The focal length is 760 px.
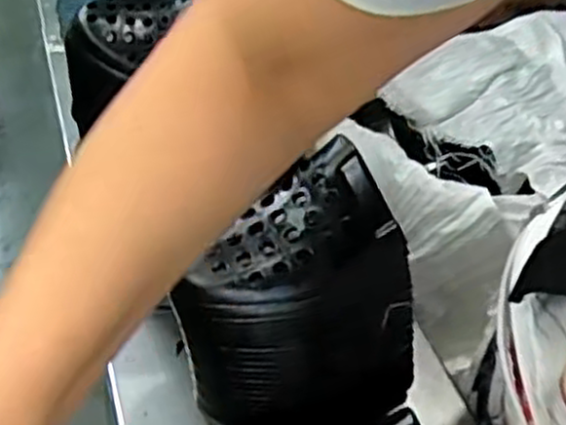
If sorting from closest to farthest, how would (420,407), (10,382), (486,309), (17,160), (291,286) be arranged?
(10,382) → (291,286) → (420,407) → (17,160) → (486,309)

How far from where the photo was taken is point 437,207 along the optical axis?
907 mm

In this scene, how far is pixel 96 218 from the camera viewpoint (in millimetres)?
262

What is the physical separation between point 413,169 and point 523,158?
0.184 meters

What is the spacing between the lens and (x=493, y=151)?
3.317ft

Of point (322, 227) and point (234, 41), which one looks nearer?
point (234, 41)

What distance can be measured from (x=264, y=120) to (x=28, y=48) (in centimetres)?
70.9

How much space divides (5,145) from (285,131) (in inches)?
23.20

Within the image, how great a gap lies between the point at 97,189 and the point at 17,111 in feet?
2.035

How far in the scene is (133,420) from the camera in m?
0.511

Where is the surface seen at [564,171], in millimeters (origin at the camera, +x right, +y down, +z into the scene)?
(341, -50, 974)

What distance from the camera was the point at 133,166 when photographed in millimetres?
269

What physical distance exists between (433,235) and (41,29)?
21.06 inches

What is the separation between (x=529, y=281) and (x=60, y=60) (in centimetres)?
66.6

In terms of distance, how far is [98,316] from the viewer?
25.6cm

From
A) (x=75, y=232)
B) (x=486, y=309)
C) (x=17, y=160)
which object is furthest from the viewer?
(x=486, y=309)

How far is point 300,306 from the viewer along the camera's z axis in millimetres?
441

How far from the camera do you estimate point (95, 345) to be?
257 millimetres

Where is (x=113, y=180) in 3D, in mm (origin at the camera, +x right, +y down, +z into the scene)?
(-61, -11, 267)

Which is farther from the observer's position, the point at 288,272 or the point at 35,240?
the point at 288,272

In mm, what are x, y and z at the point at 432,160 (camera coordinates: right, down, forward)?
(190, -67, 1007)

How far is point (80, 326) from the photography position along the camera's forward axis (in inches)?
9.88

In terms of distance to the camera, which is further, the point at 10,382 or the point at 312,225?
the point at 312,225
